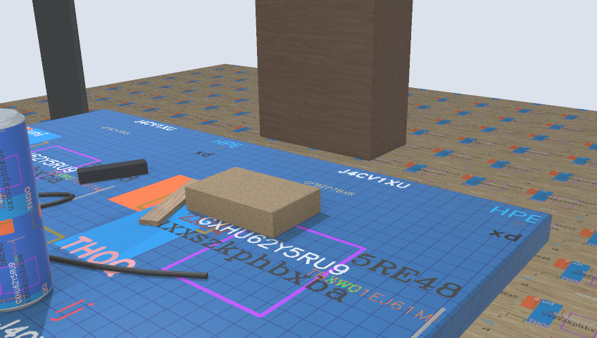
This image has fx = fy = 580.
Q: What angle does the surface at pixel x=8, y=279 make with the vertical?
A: approx. 0°
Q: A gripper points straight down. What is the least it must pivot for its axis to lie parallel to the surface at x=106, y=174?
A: approx. 0°
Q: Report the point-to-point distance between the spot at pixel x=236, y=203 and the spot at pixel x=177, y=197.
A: approx. 9.3 cm
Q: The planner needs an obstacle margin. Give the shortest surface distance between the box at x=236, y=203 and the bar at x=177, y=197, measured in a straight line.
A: approx. 0.8 cm
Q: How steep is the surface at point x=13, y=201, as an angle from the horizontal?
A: approx. 90°
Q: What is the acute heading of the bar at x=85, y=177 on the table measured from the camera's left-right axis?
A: approx. 26°
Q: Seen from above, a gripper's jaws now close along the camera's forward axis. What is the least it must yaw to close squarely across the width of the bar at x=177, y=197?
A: approx. 75°
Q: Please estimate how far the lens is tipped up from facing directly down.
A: approx. 71°
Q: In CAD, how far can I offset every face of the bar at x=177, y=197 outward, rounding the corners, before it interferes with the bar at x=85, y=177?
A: approx. 6.5 cm
